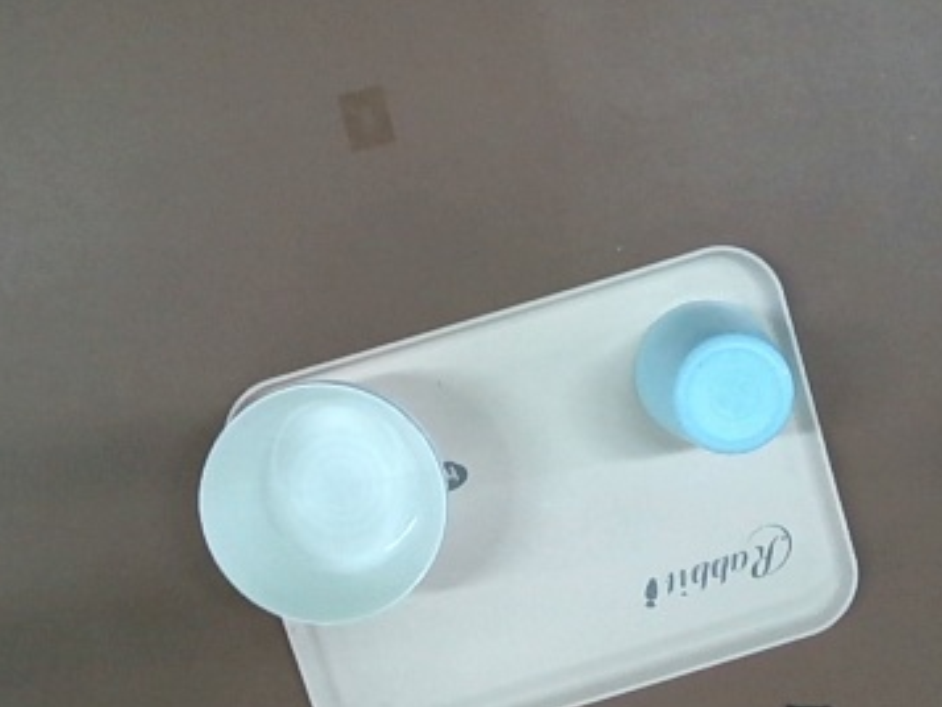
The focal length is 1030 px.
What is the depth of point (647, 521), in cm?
55.6
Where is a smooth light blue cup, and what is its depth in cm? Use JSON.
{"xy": [713, 378], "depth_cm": 46.3}
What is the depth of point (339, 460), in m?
0.529
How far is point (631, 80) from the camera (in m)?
0.533
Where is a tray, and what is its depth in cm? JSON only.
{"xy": [621, 557], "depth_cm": 55.7}
